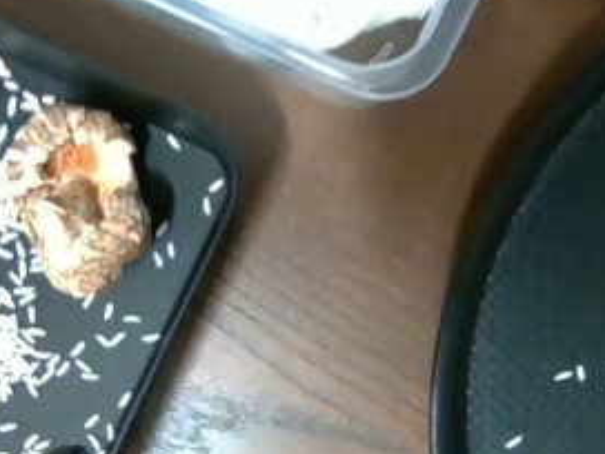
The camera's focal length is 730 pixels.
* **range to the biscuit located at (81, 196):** 26.6 centimetres
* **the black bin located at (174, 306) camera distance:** 27.6 centimetres
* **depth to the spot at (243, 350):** 27.9 centimetres
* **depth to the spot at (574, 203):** 26.6 centimetres
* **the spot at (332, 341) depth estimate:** 27.7 centimetres
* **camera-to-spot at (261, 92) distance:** 28.0 centimetres
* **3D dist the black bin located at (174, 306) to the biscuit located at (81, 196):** 4.9 centimetres
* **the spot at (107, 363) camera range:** 27.9 centimetres
